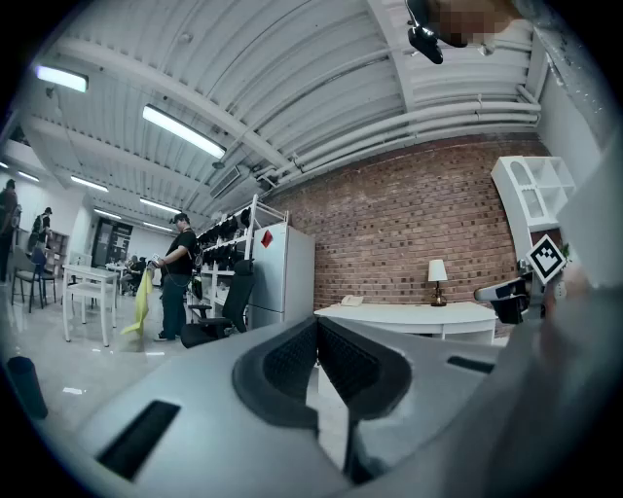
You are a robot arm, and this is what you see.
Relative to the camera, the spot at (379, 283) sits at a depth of 54 in.
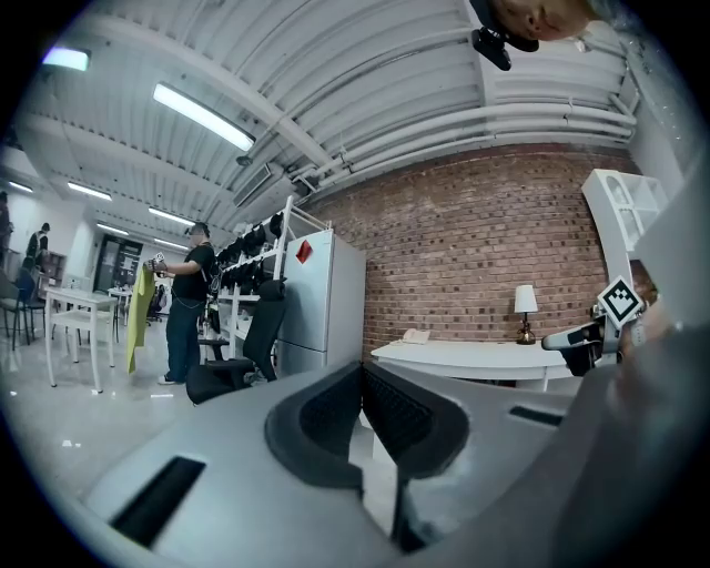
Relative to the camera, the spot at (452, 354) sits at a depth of 31 in.
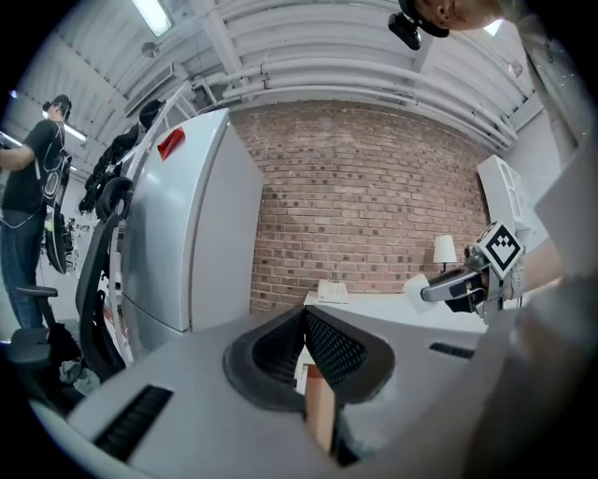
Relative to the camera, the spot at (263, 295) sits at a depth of 35 in.
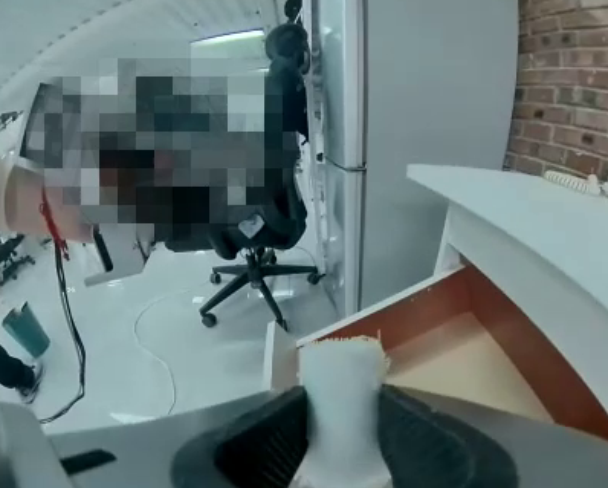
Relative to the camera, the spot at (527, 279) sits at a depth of 5 in.
